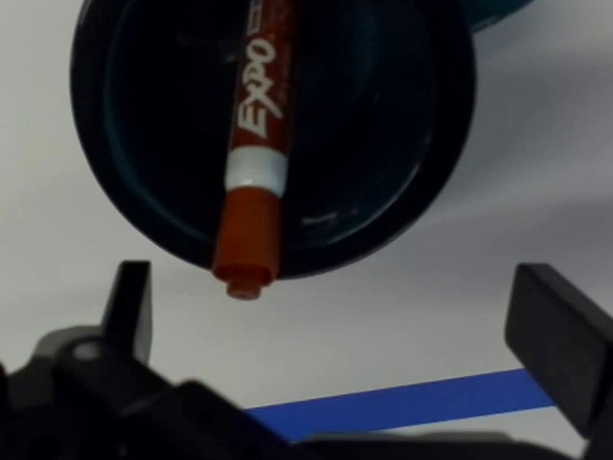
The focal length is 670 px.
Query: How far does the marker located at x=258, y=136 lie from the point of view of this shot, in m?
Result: 0.185 m from the camera.
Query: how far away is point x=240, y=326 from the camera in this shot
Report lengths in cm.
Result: Around 30.8 cm.
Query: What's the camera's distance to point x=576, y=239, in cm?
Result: The depth is 30.1 cm.
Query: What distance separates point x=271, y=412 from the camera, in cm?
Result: Close to 33.1 cm.
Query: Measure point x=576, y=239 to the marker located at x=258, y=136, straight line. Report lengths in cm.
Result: 17.3 cm or so.
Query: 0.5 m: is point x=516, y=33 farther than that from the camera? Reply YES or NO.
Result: NO
